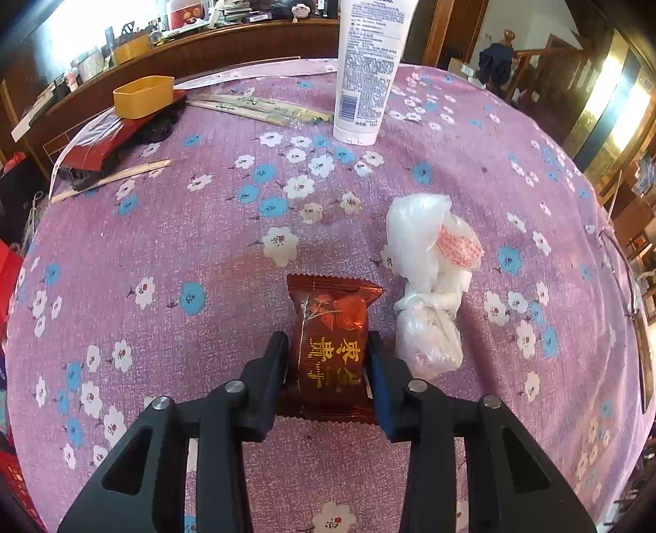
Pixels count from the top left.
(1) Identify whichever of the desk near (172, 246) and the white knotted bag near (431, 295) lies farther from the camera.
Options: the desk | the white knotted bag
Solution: the desk
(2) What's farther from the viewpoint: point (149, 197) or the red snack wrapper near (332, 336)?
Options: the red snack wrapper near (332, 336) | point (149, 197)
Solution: point (149, 197)
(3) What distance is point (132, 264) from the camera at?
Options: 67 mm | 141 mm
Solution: 141 mm
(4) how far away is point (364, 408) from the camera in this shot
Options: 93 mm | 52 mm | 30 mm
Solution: 93 mm
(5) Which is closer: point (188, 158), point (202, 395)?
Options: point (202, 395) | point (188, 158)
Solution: point (202, 395)
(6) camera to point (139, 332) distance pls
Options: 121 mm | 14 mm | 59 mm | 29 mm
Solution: 121 mm
